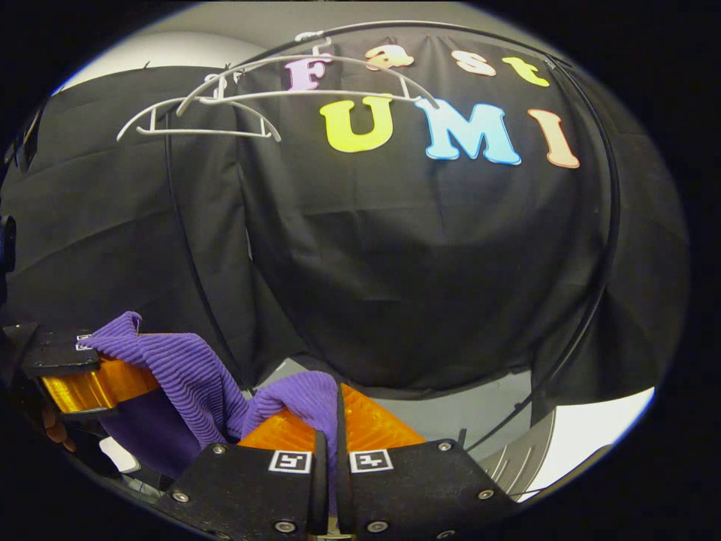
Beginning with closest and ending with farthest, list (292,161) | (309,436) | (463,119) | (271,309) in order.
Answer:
1. (309,436)
2. (463,119)
3. (292,161)
4. (271,309)

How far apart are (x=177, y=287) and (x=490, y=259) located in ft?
3.967

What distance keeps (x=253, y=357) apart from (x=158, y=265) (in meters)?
0.680

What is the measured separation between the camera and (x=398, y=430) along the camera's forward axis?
8.4 cm

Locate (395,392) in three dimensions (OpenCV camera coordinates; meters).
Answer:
(0.192, 0.680, 1.049)

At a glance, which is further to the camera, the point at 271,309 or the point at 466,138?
the point at 271,309

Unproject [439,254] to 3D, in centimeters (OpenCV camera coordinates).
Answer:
(26.2, -6.0, 76.2)

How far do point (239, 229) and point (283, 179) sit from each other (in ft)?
1.126

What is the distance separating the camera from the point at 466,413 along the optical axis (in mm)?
930

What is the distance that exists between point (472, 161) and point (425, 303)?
57.9 centimetres

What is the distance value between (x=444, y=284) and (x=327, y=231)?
1.524ft

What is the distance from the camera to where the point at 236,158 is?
0.928 meters

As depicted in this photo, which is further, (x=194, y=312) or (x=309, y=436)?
(x=194, y=312)

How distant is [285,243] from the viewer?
917mm

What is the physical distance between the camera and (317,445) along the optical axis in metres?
0.074

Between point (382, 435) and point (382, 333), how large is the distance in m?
0.846

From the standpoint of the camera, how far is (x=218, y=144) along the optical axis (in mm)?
844

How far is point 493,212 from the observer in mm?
701

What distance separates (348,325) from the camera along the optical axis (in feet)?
2.969

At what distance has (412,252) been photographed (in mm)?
779

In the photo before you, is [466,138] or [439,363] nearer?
[466,138]

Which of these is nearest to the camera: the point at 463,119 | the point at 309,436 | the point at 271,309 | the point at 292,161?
the point at 309,436

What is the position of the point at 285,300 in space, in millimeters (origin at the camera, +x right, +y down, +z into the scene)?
(-318, 148, 987)
